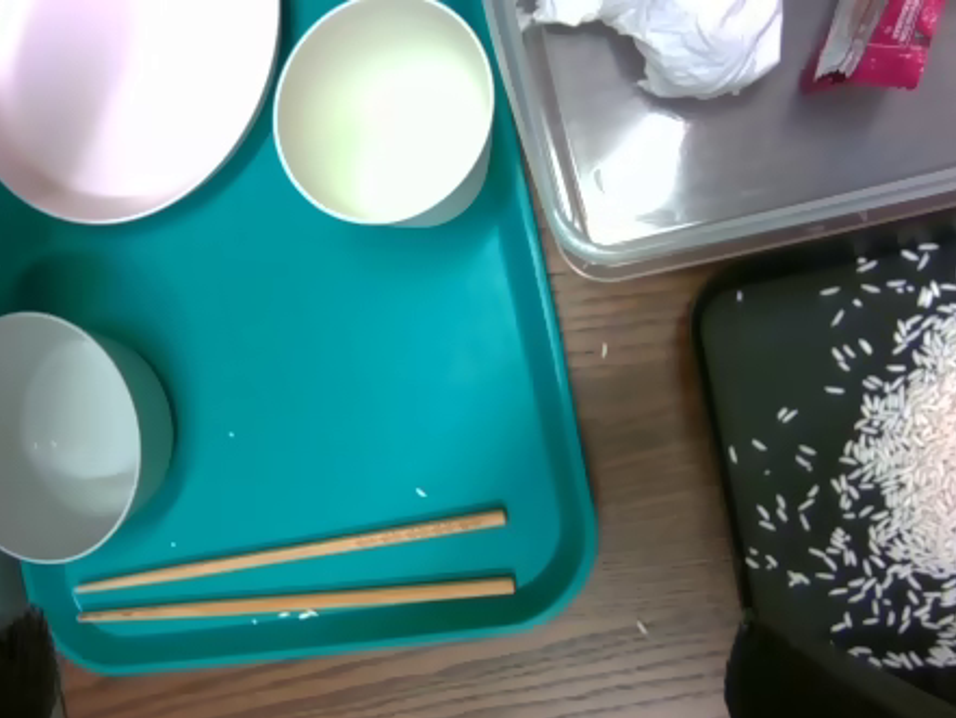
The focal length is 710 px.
**Asked to hand over the left-hand one of the two as seen in the picture, which would you give, the red wrapper at 876,42 or the crumpled tissue at 677,42?
A: the red wrapper B: the crumpled tissue**
B

**Is it wrong to say the red wrapper at 876,42 isn't to the right of the crumpled tissue at 677,42?
A: yes B: no**
A

